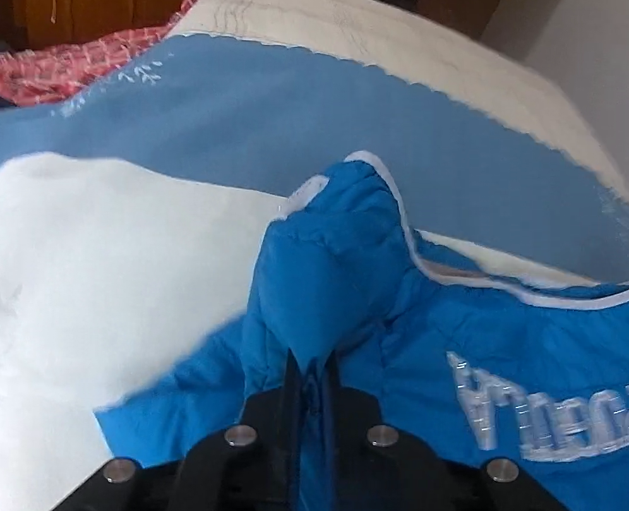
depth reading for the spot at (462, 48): 31.7 in
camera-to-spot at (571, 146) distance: 25.8 in
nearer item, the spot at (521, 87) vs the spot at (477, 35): the spot at (521, 87)
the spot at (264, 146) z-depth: 13.4 in
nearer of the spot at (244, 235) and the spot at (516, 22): the spot at (244, 235)
